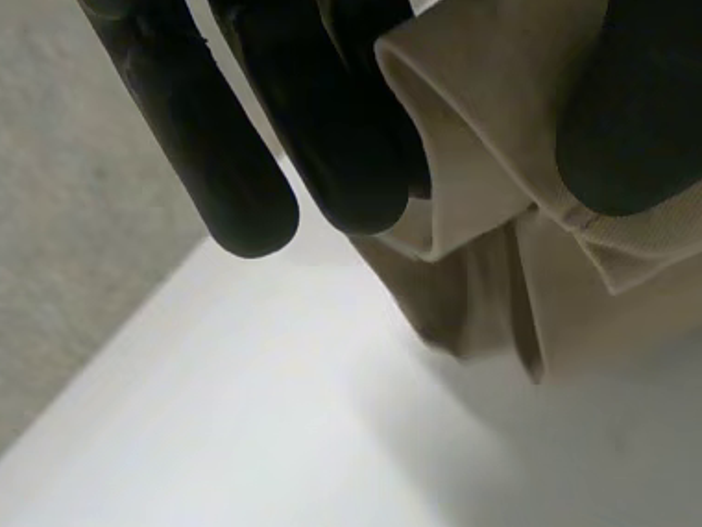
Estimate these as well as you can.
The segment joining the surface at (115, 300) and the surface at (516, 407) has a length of 49.8 centimeters.
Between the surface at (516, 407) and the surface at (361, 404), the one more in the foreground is the surface at (516, 407).
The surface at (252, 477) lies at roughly 30.0 centimeters from the camera.
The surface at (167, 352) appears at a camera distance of 50.0 centimeters.
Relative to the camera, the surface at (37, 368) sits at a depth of 63.7 centimeters.
